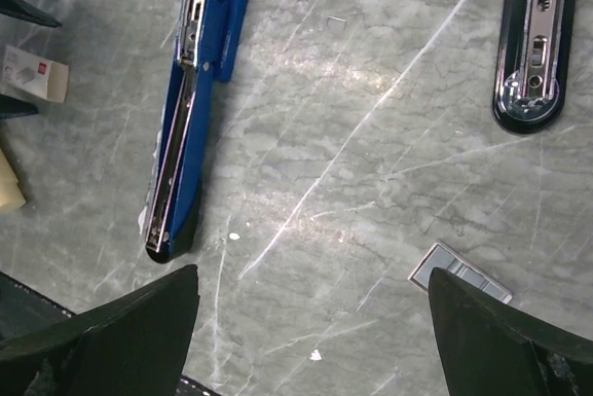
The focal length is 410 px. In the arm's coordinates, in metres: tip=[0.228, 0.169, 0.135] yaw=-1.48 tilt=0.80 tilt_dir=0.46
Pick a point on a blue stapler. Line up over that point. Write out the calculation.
Blue stapler: at (210, 21)
Spot straight below the gripper: (386, 230)
Error right in the picture ≈ -0.110 m
Error up in the picture ≈ 0.135 m
Picture right, in the arm's axes = (cos(yaw), sin(yaw)) = (cos(-1.48), sin(-1.48)) = (0.091, -0.996)
Picture up, in the arm's axes = (-sin(yaw), cos(yaw)) = (0.996, 0.091)
Move = error right × picture right + error up × picture up = -0.110 × (0.091, -0.996) + 0.135 × (0.996, 0.091) = (0.124, 0.122) m
Goal = tip + move = (0.228, 0.169) + (0.124, 0.122) = (0.352, 0.291) m
Length of the move = √(0.124² + 0.122²) = 0.174 m
Already lined up (within 0.02 m)? 0.174 ≥ 0.02, so no
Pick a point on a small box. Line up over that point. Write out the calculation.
Small box: at (38, 75)
Spot straight below the gripper: (386, 230)
Error right in the picture ≈ -0.280 m
Error up in the picture ≈ 0.116 m
Picture right, in the arm's axes = (cos(yaw), sin(yaw)) = (cos(-1.48), sin(-1.48)) = (0.091, -0.996)
Picture up, in the arm's axes = (-sin(yaw), cos(yaw)) = (0.996, 0.091)
Move = error right × picture right + error up × picture up = -0.280 × (0.091, -0.996) + 0.116 × (0.996, 0.091) = (0.090, 0.289) m
Goal = tip + move = (0.228, 0.169) + (0.090, 0.289) = (0.318, 0.458) m
Length of the move = √(0.090² + 0.289²) = 0.303 m
Already lined up (within 0.02 m)? 0.303 ≥ 0.02, so no
